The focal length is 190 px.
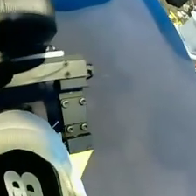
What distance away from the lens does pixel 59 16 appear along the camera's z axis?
0.829 feet

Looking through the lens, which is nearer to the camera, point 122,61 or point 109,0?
point 122,61

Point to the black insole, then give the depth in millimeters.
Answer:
(23,179), 123 millimeters

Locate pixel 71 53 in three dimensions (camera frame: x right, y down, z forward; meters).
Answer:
(-0.032, -0.058, 0.237)

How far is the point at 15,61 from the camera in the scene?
0.115m

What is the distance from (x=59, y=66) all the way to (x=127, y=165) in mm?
154

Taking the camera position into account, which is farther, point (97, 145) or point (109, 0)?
point (109, 0)

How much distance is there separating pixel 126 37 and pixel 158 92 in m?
0.097

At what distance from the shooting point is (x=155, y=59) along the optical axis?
30.4 cm

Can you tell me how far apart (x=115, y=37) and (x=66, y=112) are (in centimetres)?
18.5

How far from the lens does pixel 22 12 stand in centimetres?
6.5

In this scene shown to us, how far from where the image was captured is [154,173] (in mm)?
235

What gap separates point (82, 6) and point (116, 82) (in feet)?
0.456

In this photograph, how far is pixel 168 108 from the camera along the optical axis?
28.1cm

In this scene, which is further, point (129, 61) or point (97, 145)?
point (129, 61)

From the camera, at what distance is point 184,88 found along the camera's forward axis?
31.7 centimetres

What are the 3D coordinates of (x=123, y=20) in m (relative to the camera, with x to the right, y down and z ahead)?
(0.052, -0.136, 0.306)

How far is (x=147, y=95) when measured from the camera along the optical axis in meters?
0.269
